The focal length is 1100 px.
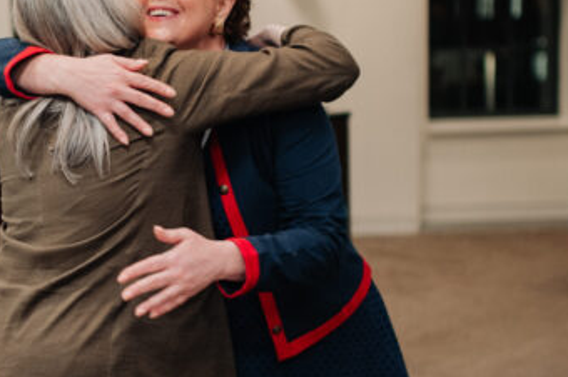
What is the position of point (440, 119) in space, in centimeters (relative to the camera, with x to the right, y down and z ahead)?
(122, -54, 875)

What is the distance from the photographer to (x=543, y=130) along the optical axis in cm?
864

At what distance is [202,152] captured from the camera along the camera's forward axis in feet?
5.89

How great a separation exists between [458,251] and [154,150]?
19.7ft

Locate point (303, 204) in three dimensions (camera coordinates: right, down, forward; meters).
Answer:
(0.03, 0.03, 1.79)

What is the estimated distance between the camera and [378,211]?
830 cm

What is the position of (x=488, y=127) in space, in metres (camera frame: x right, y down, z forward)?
(1.55, -0.46, 8.54)

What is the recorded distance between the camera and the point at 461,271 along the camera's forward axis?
683 centimetres

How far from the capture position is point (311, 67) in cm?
177

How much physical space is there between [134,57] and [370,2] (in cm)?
662

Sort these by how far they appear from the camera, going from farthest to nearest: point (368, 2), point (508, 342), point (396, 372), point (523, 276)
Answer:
point (368, 2) > point (523, 276) > point (508, 342) > point (396, 372)

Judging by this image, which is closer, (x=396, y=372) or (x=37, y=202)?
(x=37, y=202)

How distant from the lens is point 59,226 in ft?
5.34

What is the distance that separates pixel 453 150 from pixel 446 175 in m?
0.20

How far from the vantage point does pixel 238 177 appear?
5.88 feet

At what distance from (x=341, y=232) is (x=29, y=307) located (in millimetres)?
511

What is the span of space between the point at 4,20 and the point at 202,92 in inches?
189

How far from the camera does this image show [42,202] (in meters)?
1.63

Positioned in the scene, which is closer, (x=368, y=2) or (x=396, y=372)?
(x=396, y=372)

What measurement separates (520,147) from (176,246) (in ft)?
24.0

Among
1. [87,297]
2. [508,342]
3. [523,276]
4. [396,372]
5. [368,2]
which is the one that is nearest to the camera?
[87,297]

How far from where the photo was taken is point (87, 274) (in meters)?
1.63

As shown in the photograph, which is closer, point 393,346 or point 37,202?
point 37,202
